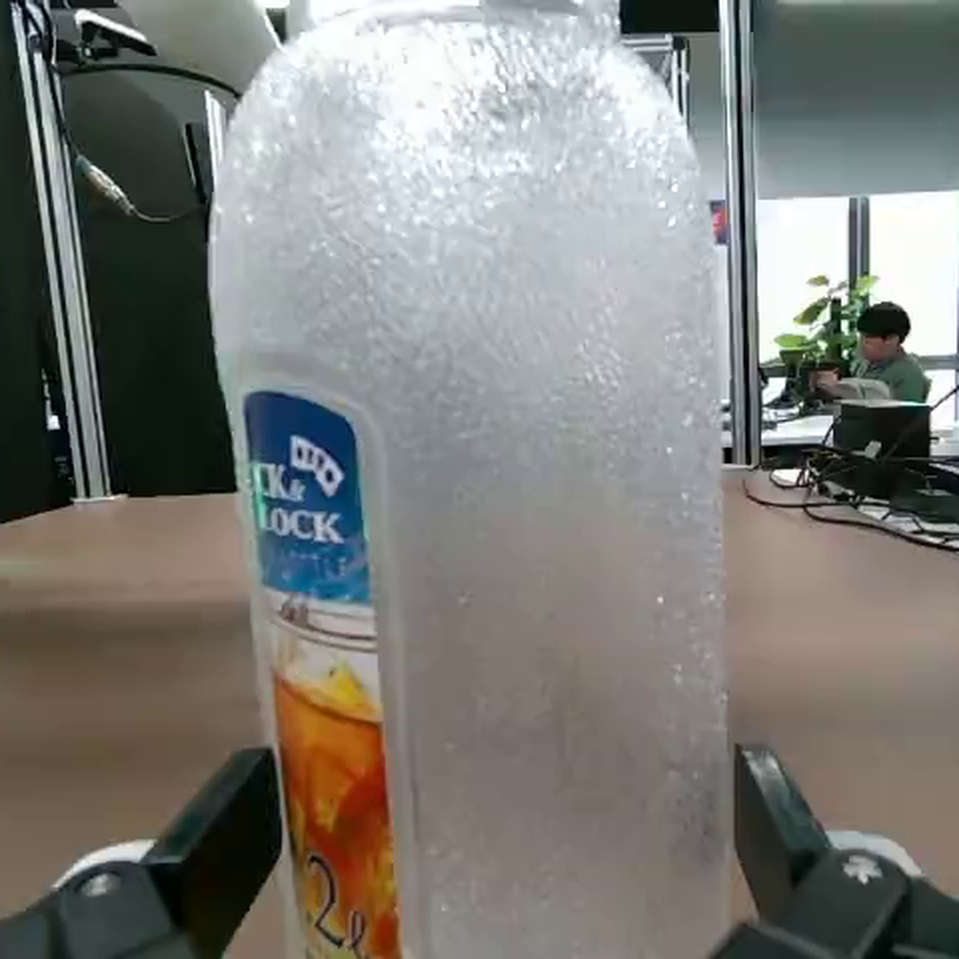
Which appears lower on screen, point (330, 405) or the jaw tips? the jaw tips
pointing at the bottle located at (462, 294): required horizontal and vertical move left: 0.2 in, up: 3.4 in
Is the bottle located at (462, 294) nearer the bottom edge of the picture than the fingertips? no
